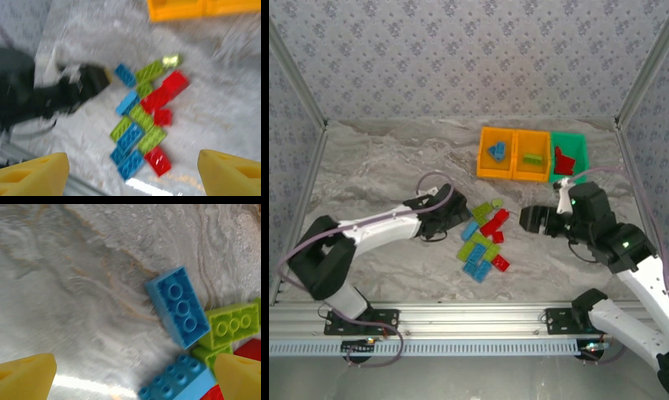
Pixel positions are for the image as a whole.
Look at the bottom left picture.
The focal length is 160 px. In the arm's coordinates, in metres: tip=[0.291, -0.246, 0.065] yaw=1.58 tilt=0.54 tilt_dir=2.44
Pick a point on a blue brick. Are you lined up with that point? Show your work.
Blue brick: pixel (179, 308)
Where the gripper would land: (113, 340)
Gap right in the picture ≈ 0.053 m
Gap up in the picture ≈ 0.028 m
Picture right, in the arm's axes = (cos(yaw), sin(yaw)) = (cos(1.58), sin(1.58)) = (-0.009, 1.000)
Picture up, in the arm's axes = (-sin(yaw), cos(yaw)) = (-1.000, -0.009)
Move = gap right × picture right + gap up × picture up = 0.053 × (-0.009, 1.000) + 0.028 × (-1.000, -0.009) = (-0.028, 0.053) m
Goal = tip + move = (0.291, -0.246) + (-0.028, 0.053) = (0.263, -0.193) m
Length of the move = √((-0.028)² + 0.053²) = 0.060 m
Lined up (within 0.02 m)? 0.060 ≥ 0.02, so no
